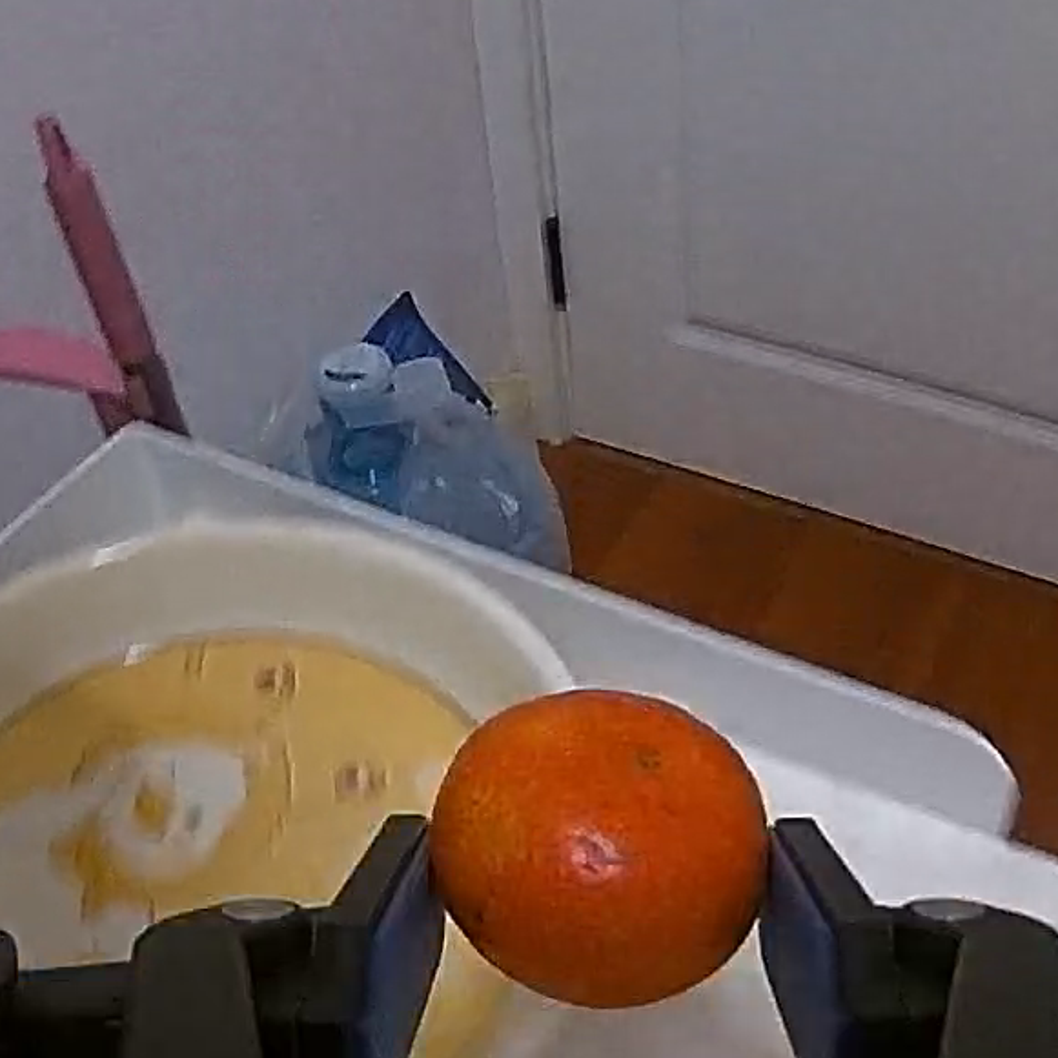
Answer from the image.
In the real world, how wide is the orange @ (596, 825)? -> 1.3 inches
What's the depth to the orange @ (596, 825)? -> 4.9 inches
